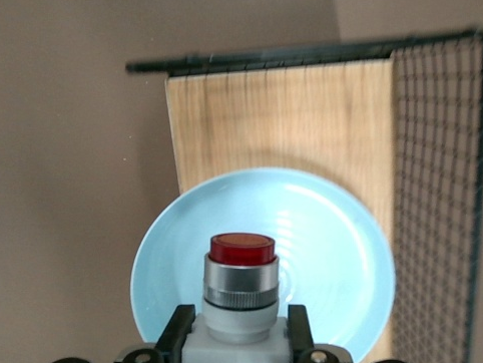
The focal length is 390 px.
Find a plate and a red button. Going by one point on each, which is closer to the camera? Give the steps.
Plate: at (332, 245), depth: about 28.5 cm
Red button: at (231, 249), depth: about 13.4 cm
Comparison: 13.4 < 28.5
Closer: red button
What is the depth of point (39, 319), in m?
0.463
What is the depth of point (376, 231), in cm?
26.8
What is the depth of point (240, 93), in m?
0.251
